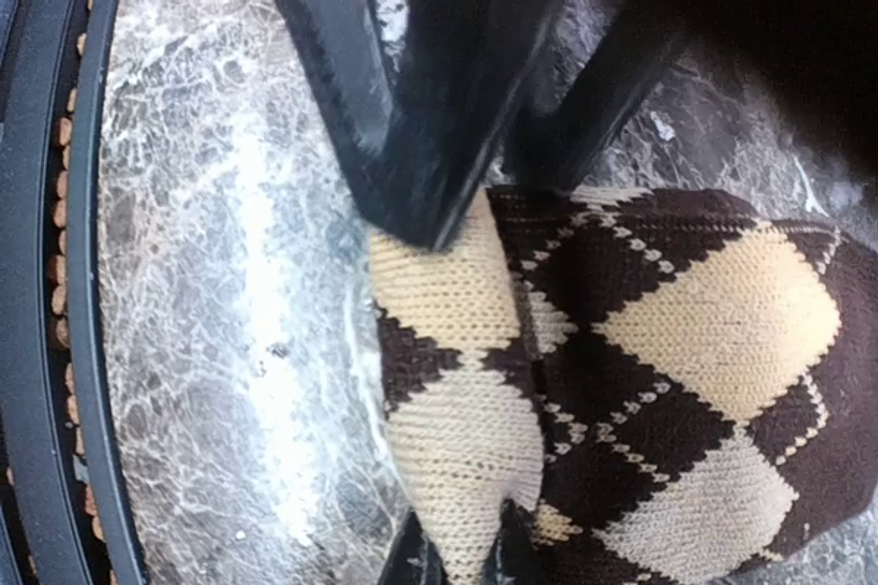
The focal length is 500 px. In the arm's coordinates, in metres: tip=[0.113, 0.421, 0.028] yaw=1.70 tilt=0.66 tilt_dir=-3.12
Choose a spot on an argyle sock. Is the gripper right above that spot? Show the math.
Argyle sock: at (689, 381)
Where the gripper would land: (460, 532)
Offset right in the image ≈ 0.041 m
Offset up in the image ≈ 0.025 m
Image right, in the arm's axes = (cos(yaw), sin(yaw)) = (cos(1.70), sin(1.70)) = (-0.129, 0.992)
Image up, in the arm's axes = (-sin(yaw), cos(yaw)) = (-0.992, -0.129)
Move = offset right * image right + offset up * image up = 0.041 * (-0.129, 0.992) + 0.025 * (-0.992, -0.129) = (-0.030, 0.037) m
Target = tip + move = (0.113, 0.421) + (-0.030, 0.037) = (0.083, 0.458) m
Length of the move = sqrt((-0.030)^2 + 0.037^2) = 0.048 m
Lined up (within 0.02 m)? 0.048 >= 0.02, so no
